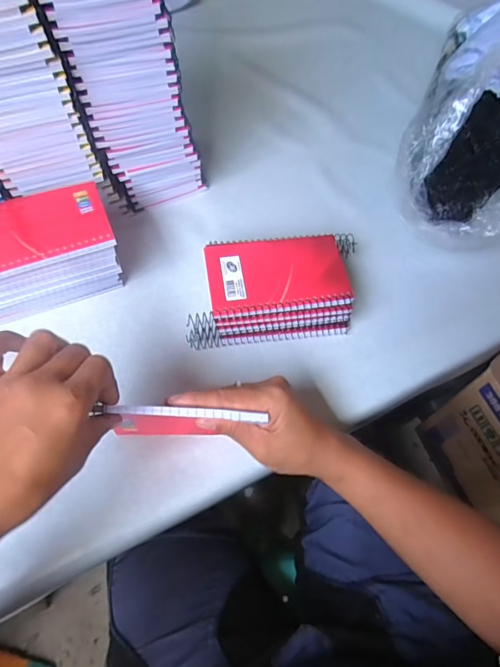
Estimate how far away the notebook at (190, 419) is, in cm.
33.2
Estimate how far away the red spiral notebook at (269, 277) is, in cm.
39.8
